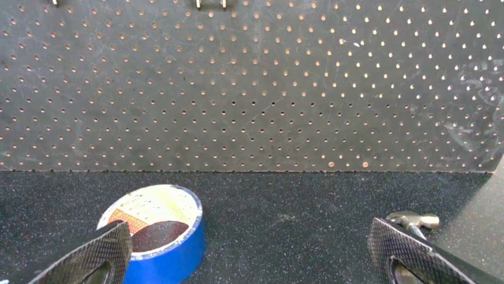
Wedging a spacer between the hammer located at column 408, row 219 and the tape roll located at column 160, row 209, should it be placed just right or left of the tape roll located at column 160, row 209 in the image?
Right.

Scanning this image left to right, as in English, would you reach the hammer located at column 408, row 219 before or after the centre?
After.

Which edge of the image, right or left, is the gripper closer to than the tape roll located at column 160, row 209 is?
Right.

